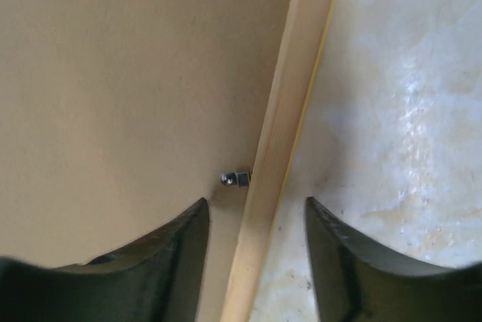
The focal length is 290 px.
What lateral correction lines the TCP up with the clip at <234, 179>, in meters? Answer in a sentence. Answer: It comes to 0.012 meters to the left.
